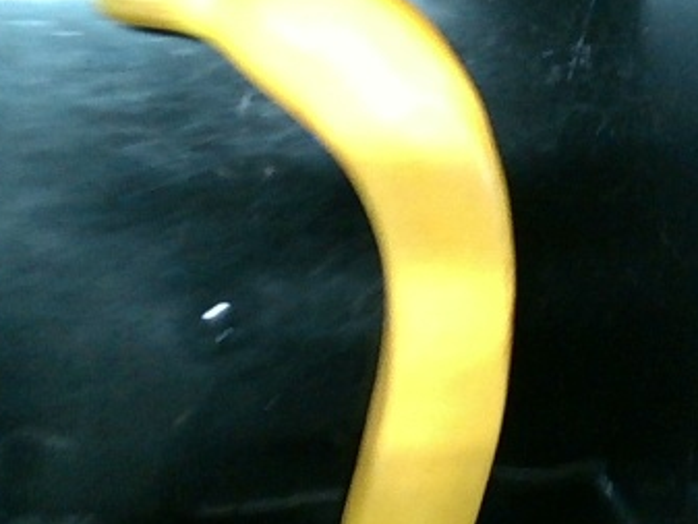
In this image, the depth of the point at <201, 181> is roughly 23 centimeters.
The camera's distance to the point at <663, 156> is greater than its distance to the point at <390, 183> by 3 centimeters.
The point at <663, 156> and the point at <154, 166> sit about 14 centimeters from each other.
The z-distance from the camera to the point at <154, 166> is 23 centimeters.
